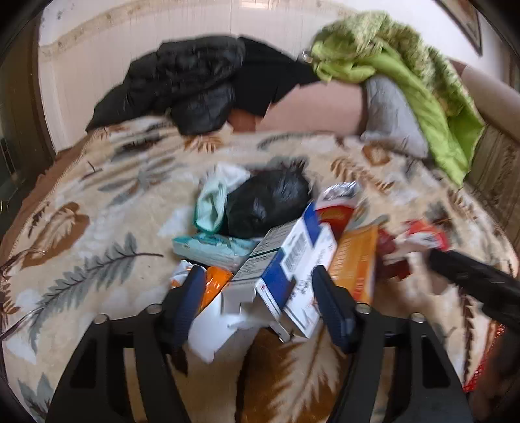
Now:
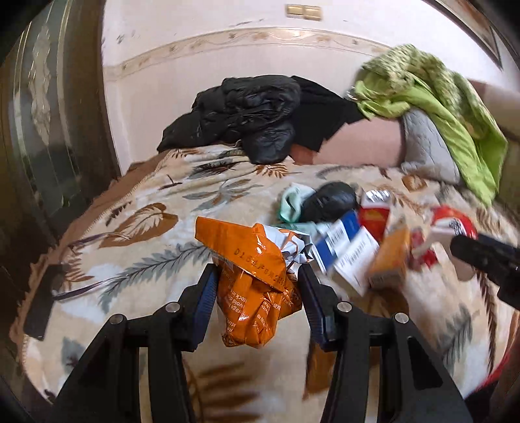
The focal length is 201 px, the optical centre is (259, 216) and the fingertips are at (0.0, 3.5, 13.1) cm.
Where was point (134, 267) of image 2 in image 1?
[49, 293]
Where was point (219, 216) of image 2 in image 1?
[127, 216]
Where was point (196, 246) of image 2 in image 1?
[101, 263]
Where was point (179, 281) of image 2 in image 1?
[86, 313]
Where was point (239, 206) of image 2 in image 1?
[149, 201]
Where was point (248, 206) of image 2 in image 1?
[160, 199]
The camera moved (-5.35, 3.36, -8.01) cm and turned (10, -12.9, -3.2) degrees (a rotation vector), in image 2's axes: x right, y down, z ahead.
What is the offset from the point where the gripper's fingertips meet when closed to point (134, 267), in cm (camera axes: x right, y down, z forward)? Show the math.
Same point in image 1: (49, 293)
Lens distortion: too large to triangulate
Depth ≈ 24.8 cm
Right of the camera ≈ -18.4 cm
Down from the camera ≈ 7.5 cm
Offset = (right, down, depth) − fingertips = (-18.4, 7.5, 24.8) − (0.0, 3.5, 13.1) = (-18.4, 4.0, 11.7) cm
If I closed now, would that point be between the fingertips? no
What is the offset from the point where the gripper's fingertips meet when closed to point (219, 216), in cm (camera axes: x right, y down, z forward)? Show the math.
Same point in image 1: (127, 216)
Lens distortion: too large to triangulate
Depth ≈ 33.0 cm
Right of the camera = (x − centre x) × depth ÷ focal length = (219 − 259) × 33.0 ÷ 201 = -6.6 cm
Down from the camera = (y − centre y) × depth ÷ focal length = (216 − 216) × 33.0 ÷ 201 = 0.0 cm
Offset = (right, down, depth) − fingertips = (-6.6, 0.0, 33.0) − (0.0, 3.5, 13.1) = (-6.6, -3.5, 19.9) cm
If I closed now, would that point be between the fingertips? no
